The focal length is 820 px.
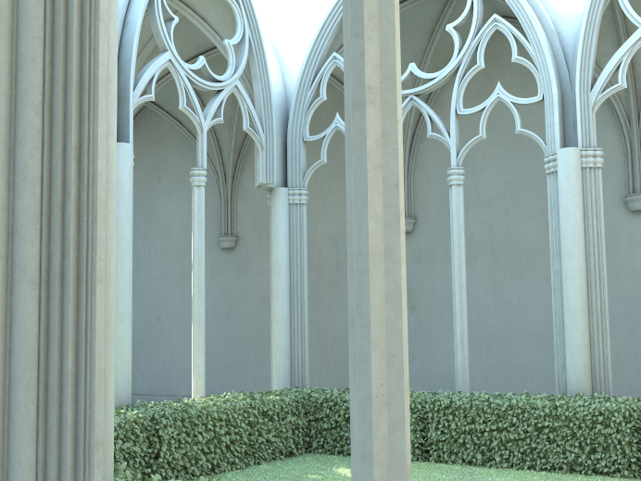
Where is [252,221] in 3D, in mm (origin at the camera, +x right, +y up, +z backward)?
(-1578, 428, -18992)

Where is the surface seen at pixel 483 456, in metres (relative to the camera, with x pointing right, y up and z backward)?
(2.01, -2.67, -10.14)

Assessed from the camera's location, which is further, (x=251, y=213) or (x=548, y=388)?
(x=251, y=213)

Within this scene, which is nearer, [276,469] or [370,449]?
[370,449]

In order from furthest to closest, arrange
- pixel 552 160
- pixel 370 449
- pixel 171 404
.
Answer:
pixel 552 160 > pixel 171 404 > pixel 370 449

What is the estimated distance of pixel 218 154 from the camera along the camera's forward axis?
1920 centimetres

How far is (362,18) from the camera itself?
272 centimetres

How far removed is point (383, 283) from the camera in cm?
264

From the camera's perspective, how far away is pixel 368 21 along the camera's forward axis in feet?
8.94

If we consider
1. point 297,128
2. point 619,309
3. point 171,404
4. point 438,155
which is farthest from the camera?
point 438,155

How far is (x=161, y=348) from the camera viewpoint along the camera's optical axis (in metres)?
20.2

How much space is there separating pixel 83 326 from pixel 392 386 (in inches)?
56.6

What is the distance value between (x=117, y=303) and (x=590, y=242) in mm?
5978

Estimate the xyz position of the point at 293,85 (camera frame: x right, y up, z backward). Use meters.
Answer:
(-0.46, 2.61, -13.92)

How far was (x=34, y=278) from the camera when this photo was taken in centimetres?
338

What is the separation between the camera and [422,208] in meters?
16.7

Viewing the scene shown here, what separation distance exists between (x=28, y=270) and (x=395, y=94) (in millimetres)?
1704

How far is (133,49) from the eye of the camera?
1036 centimetres

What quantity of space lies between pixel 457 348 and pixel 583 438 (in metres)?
2.46

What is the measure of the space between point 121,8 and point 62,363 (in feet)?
26.7

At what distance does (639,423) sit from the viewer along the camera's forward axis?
9125mm

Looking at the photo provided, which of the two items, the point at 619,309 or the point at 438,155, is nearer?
the point at 619,309

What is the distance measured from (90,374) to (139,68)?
1311 cm
